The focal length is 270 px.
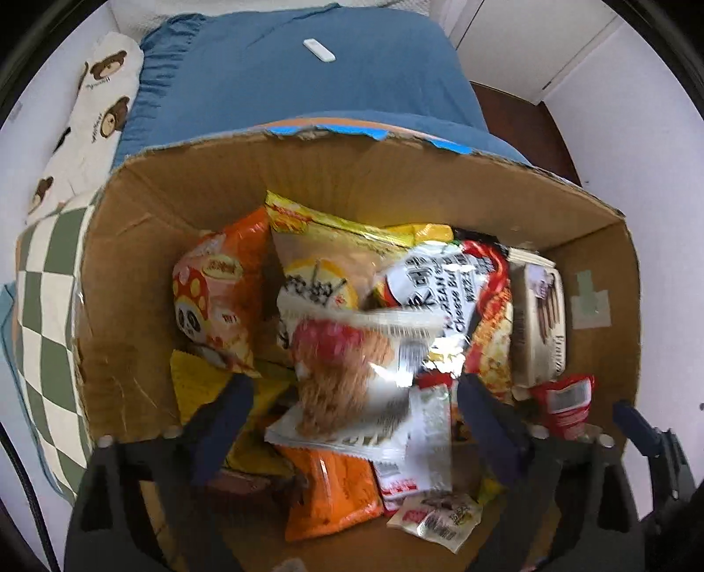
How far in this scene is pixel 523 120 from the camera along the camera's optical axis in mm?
1307

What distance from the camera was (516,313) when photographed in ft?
0.574

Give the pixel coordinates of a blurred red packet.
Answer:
(565,403)

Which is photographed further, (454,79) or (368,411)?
(454,79)

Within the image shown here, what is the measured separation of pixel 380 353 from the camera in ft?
0.393

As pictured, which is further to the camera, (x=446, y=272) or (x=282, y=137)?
(x=446, y=272)

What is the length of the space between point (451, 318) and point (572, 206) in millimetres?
117

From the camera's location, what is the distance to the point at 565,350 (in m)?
0.181

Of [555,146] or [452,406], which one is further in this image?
[555,146]

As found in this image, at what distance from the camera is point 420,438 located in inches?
5.95

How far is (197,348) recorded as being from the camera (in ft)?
0.499

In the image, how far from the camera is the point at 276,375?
5.93 inches

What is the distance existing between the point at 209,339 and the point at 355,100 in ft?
2.443

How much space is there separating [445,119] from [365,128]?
75.4 cm

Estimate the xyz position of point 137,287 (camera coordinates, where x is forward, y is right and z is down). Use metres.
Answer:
(0.121, -0.123, -0.005)

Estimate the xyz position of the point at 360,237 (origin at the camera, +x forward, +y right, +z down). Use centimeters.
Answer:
(15.0, 0.5, -3.3)

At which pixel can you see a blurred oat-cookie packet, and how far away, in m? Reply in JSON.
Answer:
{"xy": [347, 374], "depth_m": 0.115}

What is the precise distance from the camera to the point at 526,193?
126 mm

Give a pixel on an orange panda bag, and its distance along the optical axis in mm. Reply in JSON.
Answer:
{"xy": [211, 299], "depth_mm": 130}

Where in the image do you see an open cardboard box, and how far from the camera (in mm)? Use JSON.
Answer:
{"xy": [396, 175], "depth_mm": 124}

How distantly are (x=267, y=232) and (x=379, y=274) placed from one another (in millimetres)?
73
